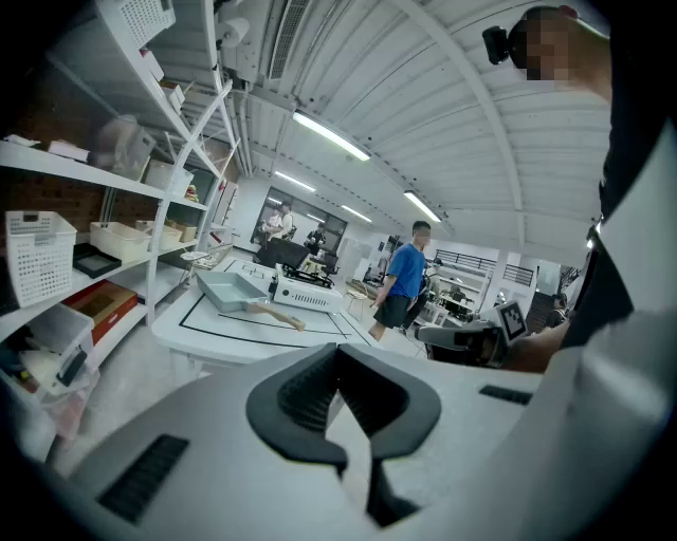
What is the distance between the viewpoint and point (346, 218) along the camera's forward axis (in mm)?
4826

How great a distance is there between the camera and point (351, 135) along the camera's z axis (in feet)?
6.781

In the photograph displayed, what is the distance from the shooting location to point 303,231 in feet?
15.438

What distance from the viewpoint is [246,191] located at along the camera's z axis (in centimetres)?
426.6

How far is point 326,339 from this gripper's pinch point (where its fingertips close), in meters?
0.347

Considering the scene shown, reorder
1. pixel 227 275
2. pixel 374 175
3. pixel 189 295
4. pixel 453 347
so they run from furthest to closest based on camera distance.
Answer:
pixel 374 175 > pixel 227 275 > pixel 189 295 > pixel 453 347

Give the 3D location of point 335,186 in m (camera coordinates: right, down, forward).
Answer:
(-0.072, -2.342, 4.136)

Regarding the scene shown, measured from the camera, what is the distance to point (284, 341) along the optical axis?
1.123 feet

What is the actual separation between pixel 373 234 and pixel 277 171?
11.029 ft

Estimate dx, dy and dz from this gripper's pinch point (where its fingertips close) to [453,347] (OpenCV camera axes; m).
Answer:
(0.158, 0.058, 0.079)

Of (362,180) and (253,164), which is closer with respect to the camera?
(362,180)

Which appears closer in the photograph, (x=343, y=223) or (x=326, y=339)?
(x=326, y=339)

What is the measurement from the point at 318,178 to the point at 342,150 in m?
1.479

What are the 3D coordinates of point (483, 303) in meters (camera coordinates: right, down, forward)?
(3.468, 0.796, 2.996)

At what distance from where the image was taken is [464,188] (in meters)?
2.172

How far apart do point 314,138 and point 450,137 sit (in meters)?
2.201

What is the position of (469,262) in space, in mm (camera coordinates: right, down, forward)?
(3692, -225, 3782)

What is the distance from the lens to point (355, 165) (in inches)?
114.74

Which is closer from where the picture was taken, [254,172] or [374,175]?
[374,175]

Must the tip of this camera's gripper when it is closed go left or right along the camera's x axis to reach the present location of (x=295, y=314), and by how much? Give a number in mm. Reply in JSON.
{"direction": "left", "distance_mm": 145}

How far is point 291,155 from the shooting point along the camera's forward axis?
10.545 feet

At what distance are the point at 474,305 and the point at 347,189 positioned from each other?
447.7cm

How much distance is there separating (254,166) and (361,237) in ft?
13.361

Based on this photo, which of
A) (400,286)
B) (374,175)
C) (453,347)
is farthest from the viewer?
(374,175)

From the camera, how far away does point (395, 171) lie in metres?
2.575

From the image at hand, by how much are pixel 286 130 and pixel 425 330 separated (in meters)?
3.558

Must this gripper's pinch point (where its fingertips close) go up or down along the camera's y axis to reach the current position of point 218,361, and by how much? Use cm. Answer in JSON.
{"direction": "down", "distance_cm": 11.4}
